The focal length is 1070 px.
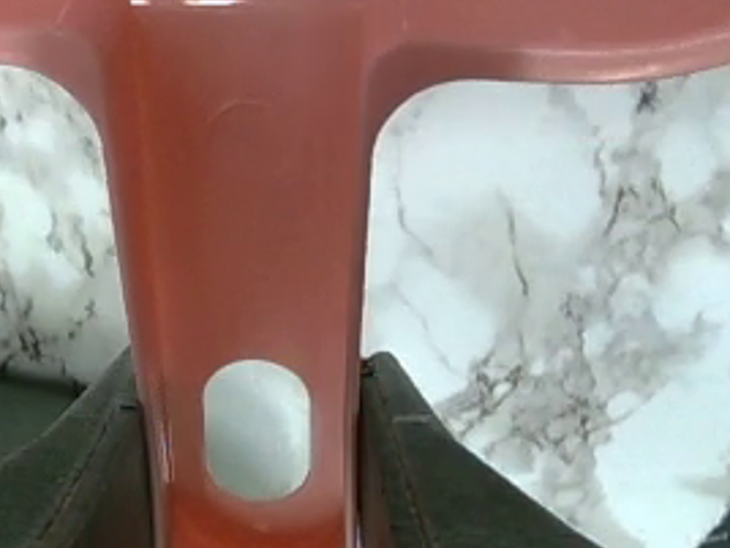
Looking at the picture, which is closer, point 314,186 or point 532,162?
point 314,186

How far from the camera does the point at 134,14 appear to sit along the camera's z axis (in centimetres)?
10.4

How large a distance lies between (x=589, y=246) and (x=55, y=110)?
100 mm

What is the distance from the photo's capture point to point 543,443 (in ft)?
0.889

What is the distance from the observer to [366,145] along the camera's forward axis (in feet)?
0.355

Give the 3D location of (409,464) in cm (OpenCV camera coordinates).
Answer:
(0.4, 1.7, 9.9)

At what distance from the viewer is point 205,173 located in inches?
4.40

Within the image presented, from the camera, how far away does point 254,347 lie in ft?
0.411

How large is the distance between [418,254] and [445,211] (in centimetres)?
1.4

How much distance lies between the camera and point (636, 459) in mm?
275

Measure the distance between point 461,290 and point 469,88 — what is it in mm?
57

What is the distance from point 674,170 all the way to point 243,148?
0.098 m

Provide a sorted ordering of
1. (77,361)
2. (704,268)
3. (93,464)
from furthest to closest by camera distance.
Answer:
(77,361) > (704,268) > (93,464)

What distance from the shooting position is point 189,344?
124 mm

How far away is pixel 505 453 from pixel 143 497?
0.179 m

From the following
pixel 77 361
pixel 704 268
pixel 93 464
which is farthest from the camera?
pixel 77 361

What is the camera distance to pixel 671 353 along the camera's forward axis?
0.231 m

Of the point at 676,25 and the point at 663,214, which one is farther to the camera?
the point at 663,214

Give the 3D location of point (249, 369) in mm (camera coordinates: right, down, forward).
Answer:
(-14, 12, 131)

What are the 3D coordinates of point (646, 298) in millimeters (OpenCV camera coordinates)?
(56, 5, 215)

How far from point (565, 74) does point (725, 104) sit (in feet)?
0.255

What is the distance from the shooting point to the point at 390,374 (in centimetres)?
12.9

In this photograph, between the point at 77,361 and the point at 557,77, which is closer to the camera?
the point at 557,77
